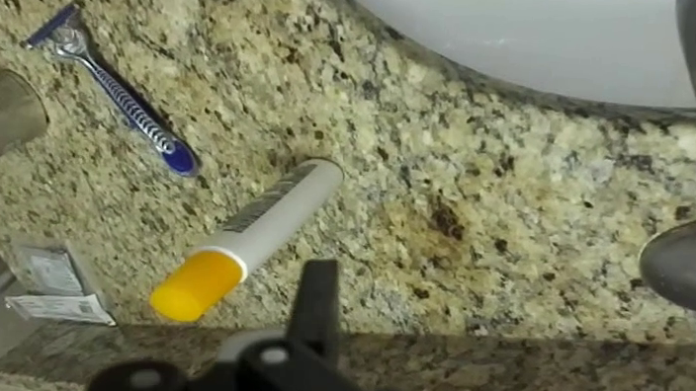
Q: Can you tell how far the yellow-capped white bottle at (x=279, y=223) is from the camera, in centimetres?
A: 35.0
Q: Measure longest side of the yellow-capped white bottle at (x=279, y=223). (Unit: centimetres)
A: 11.8
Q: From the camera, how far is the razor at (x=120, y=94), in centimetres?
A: 44.8
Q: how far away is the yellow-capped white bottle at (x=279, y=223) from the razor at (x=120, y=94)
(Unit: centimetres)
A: 16.9
